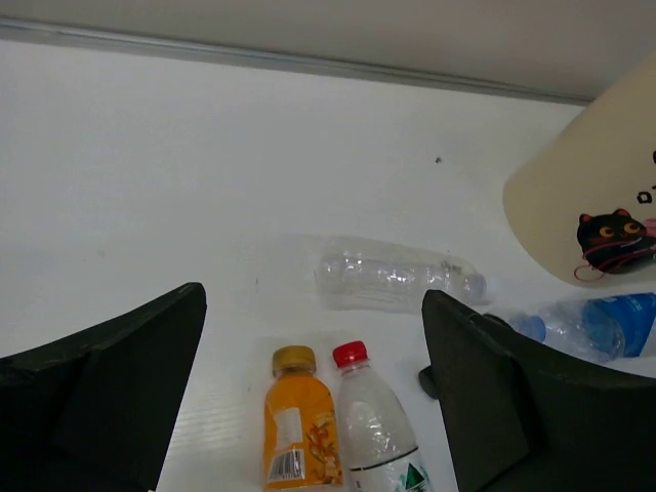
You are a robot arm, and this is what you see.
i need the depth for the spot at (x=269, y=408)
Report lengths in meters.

About 0.339m.

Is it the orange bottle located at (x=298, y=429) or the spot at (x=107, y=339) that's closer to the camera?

The spot at (x=107, y=339).

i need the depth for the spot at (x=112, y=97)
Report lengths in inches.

About 18.6in.

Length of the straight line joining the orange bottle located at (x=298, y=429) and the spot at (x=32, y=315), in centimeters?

About 25.5cm.

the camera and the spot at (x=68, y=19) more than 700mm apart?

No.

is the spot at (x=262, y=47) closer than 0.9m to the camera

Yes.

